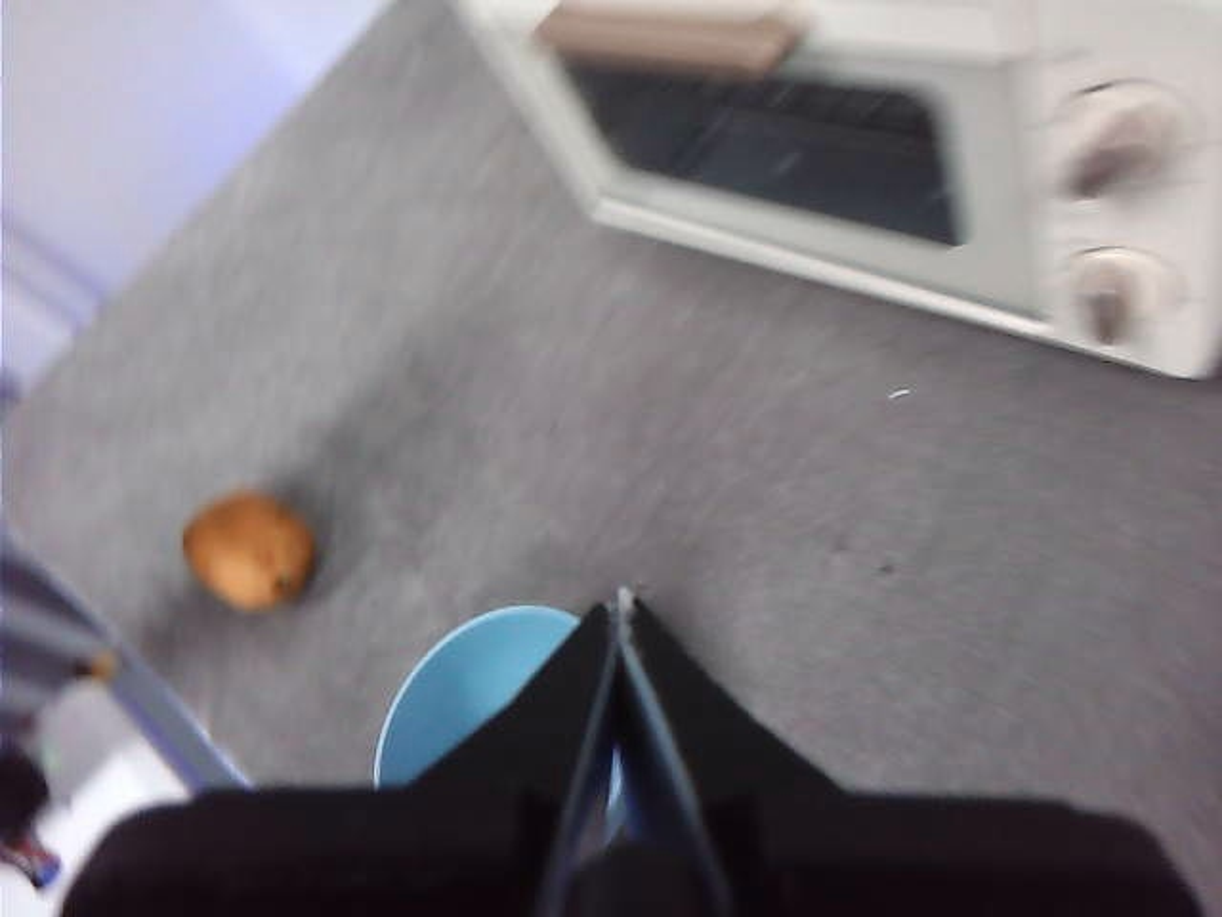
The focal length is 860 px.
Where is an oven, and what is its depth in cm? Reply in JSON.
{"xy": [898, 155], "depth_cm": 35.8}
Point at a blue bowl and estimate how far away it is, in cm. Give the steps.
Pixel: (468, 690)
Edge pixels: (373, 773), (540, 606)
Apparent size = √((540 − 373)² + (773 − 606)²) = 236 px
Real size ≈ 10.0 cm
Distance = focal length × real size / apparent size = 860 × 10.0 / 236 = 36.4 cm
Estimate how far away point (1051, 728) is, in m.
0.334
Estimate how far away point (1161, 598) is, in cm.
34.1
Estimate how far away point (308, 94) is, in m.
0.879
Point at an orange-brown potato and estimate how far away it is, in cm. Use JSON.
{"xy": [251, 547], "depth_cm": 49.0}
